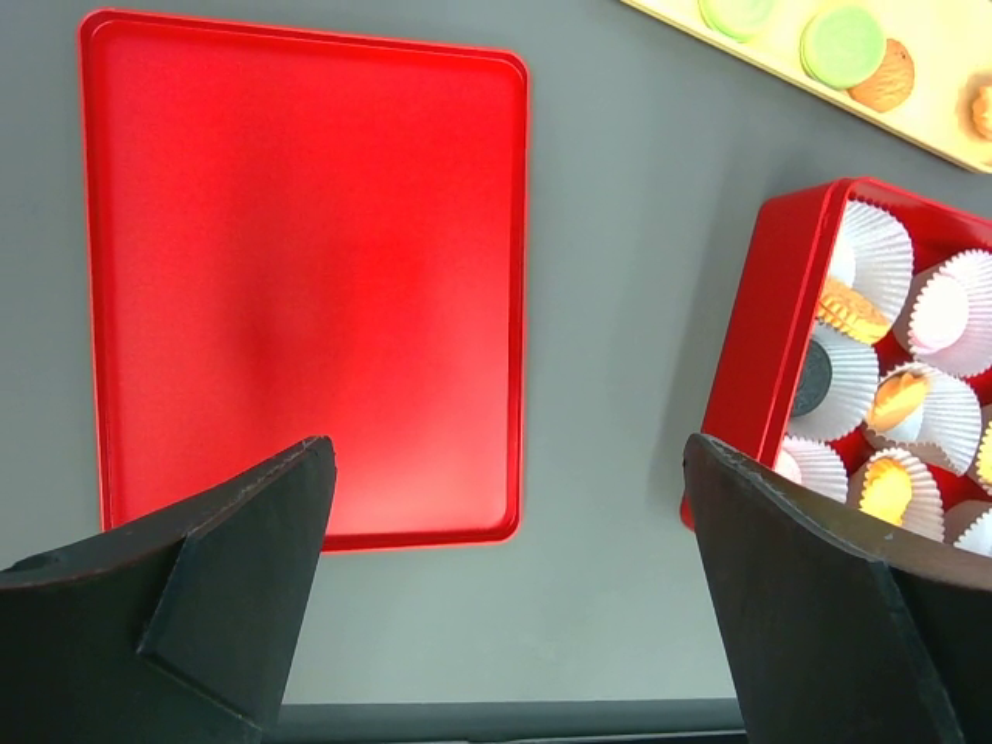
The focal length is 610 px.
Of the orange cookie at x=887, y=89 and the red box at x=797, y=225, the one closer to the gripper's fingertips is the red box.
